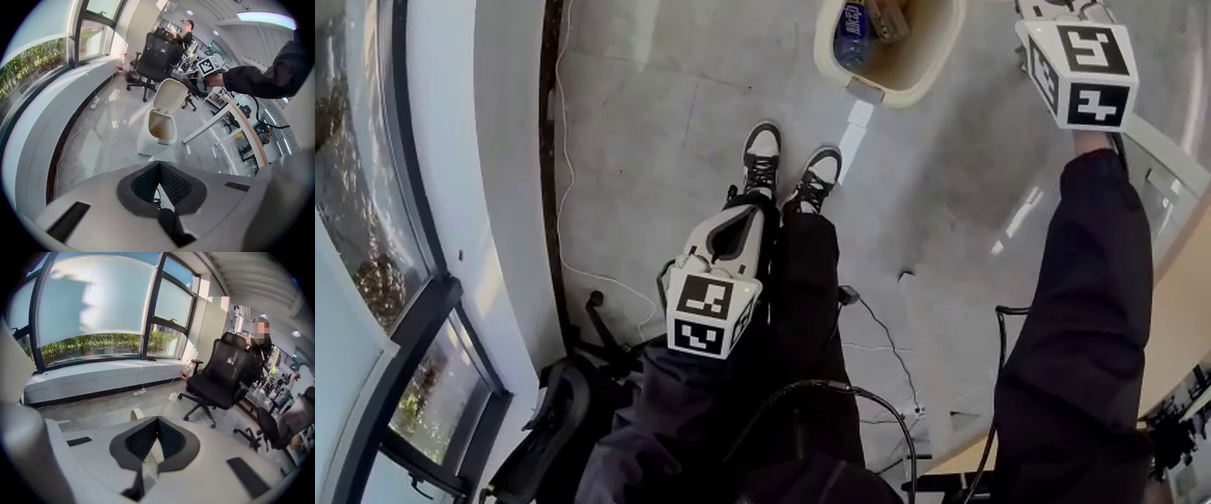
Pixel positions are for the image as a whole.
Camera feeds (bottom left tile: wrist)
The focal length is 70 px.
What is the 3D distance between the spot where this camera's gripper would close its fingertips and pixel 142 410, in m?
0.798

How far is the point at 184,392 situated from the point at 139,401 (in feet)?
2.525

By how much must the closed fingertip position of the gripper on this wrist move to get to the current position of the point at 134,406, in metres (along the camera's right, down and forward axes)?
(-0.278, 0.271, 0.742)

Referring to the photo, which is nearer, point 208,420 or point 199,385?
point 199,385

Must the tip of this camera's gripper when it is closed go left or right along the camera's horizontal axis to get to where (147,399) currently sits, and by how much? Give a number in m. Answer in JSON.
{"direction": "left", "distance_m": 0.133}

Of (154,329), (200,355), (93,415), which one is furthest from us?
(200,355)

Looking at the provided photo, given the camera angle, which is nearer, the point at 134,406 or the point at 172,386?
the point at 134,406

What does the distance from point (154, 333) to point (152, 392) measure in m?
0.972

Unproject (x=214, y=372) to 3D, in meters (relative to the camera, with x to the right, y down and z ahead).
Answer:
(0.738, -0.086, 0.823)

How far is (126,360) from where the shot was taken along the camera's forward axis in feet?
3.480

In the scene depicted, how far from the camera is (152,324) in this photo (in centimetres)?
101.5

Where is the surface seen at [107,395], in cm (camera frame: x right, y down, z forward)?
(-68.4, 21.6, 88.0)

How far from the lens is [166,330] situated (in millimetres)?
1196

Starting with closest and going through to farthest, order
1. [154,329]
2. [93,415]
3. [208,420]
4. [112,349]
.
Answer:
[93,415]
[208,420]
[112,349]
[154,329]

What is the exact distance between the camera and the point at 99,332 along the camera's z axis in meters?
0.721

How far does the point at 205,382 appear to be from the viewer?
763 millimetres

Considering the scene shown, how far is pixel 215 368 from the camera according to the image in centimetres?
81.2

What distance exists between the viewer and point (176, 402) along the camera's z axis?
1.008m

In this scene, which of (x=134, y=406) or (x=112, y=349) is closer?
(x=134, y=406)

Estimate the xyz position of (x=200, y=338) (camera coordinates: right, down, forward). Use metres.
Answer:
(0.784, -0.737, 1.138)

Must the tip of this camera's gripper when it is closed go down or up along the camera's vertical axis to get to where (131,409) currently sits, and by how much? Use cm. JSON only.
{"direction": "down", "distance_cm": 29.4}

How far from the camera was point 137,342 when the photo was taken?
108.4 centimetres

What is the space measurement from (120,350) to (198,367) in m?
1.356

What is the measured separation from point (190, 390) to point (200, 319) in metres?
1.321

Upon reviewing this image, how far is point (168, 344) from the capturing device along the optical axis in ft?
4.610

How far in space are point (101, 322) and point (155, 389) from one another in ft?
4.061

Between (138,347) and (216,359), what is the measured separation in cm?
114.6
